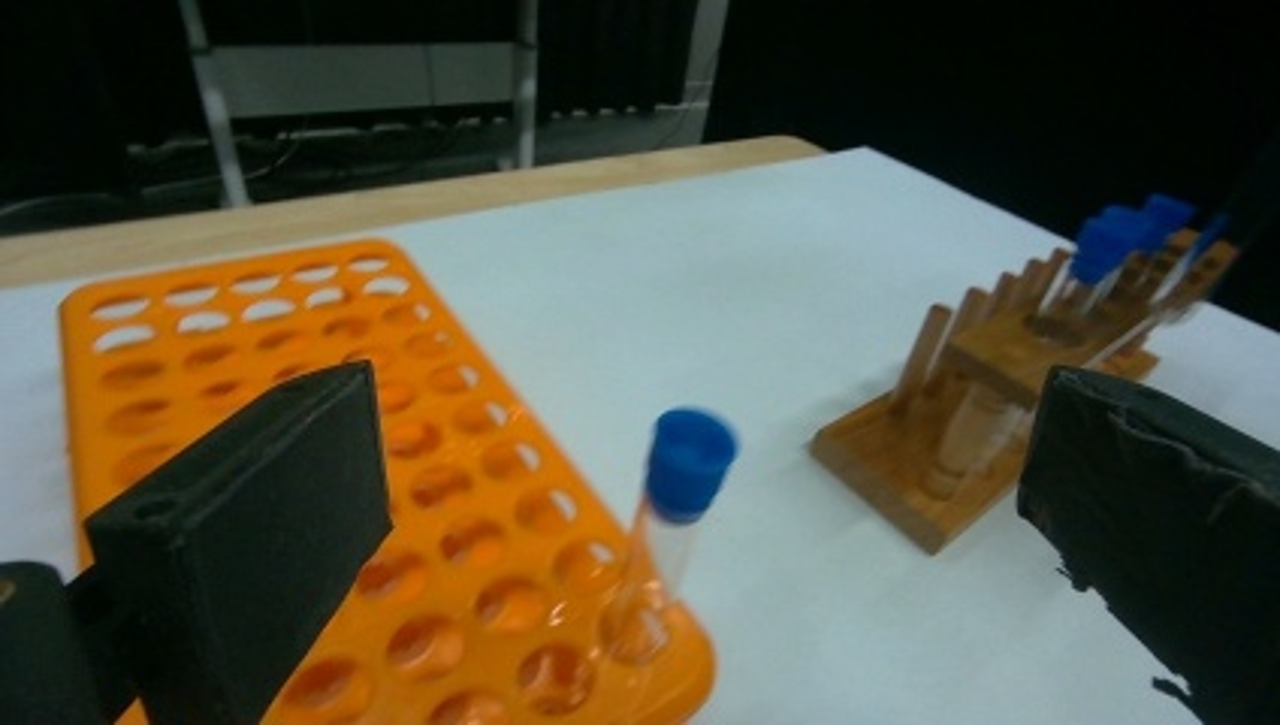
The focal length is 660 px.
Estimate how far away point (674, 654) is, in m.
0.163
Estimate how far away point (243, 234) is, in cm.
41.3
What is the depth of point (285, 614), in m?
0.066
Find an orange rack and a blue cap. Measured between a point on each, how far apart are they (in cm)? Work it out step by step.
Orange rack: at (454, 641), depth ~ 16.0 cm
Blue cap: at (695, 445), depth ~ 12.3 cm
Offset in the image plane ~ 7.7 cm
Depth offset = 16.0 - 12.3 = 3.7 cm
Total distance = sqrt(offset in the image plane**2 + depth offset**2) = sqrt(7.7**2 + 3.7**2) = 8.5 cm
